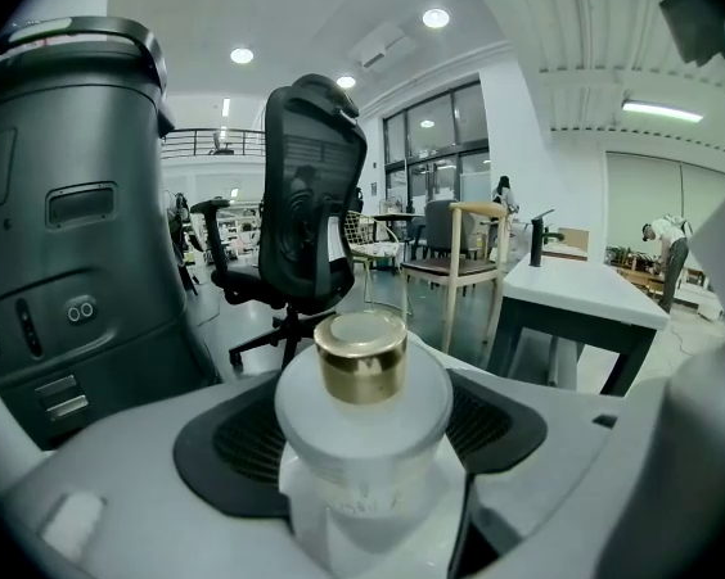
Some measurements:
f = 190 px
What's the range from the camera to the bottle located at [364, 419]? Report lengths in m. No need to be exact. 0.05 metres
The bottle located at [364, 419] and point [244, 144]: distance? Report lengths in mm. 6185 millimetres
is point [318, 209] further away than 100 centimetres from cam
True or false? False
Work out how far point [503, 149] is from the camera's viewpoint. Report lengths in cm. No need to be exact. 282 centimetres
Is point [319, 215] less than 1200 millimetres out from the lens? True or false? True
